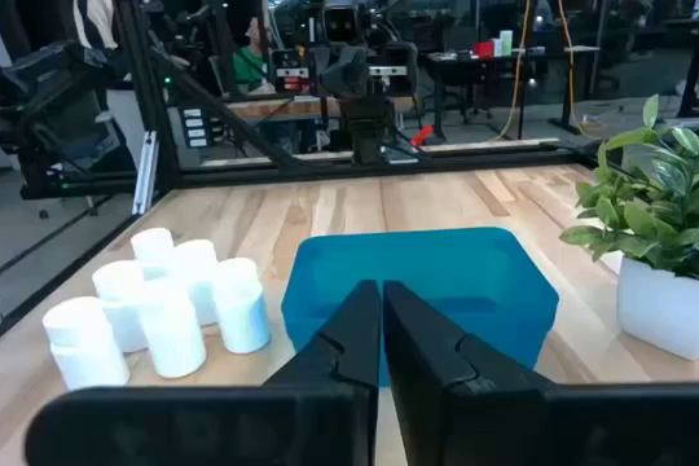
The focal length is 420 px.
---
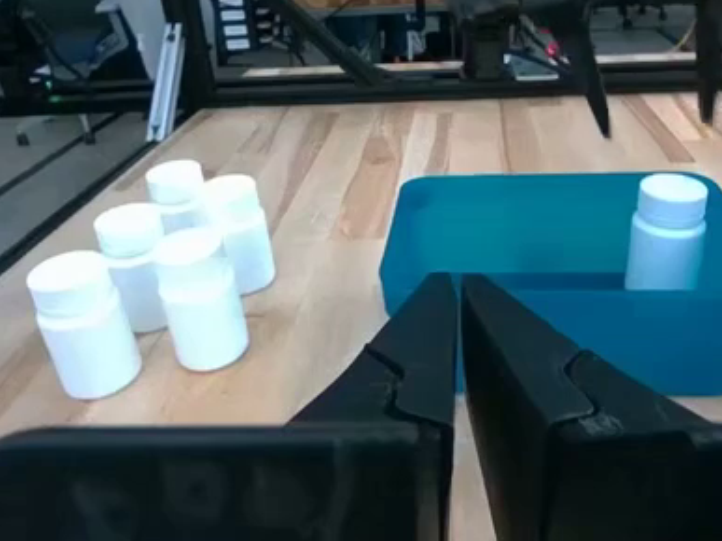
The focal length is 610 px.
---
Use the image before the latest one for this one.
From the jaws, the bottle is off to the left as seen in the photo.
